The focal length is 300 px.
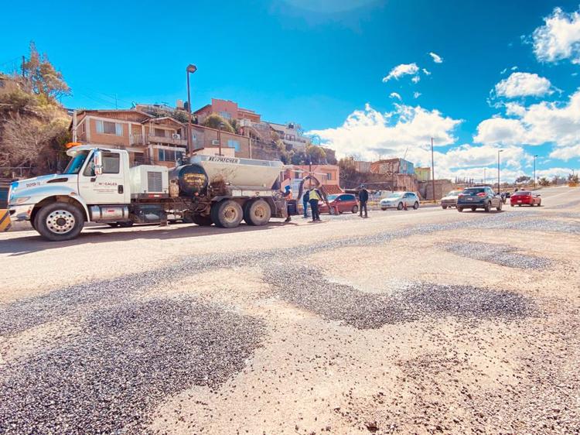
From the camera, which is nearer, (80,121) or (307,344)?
(307,344)

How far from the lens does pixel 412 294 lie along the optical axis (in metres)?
3.68

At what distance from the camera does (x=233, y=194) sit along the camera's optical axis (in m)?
11.9

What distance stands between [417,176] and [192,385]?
77.0 metres

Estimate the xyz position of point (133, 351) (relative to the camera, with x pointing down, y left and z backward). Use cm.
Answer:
(103, 121, -232)

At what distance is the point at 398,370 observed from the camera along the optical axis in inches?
83.8

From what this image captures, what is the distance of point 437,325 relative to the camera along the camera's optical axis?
2.84 meters

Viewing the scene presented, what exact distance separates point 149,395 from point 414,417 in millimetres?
1547

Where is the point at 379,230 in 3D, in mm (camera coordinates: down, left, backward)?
(412, -2887, -9711)

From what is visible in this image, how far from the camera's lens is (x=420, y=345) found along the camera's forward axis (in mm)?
2473

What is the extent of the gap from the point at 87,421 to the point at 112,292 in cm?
235

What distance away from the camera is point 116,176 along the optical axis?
31.4ft

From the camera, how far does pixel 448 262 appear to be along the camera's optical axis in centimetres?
536

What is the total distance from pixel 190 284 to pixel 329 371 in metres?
2.51

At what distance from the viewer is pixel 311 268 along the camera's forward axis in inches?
191

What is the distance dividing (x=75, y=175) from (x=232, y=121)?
161ft

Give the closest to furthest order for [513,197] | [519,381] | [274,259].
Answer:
[519,381] → [274,259] → [513,197]

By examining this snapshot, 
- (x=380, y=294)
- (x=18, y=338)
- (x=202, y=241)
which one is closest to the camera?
(x=18, y=338)

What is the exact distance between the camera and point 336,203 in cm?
2231

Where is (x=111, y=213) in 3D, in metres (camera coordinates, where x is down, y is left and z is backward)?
(-0.13, 5.60, -9.45)

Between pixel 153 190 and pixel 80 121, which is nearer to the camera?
pixel 153 190

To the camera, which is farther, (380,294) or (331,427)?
(380,294)

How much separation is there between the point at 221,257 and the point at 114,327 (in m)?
2.98
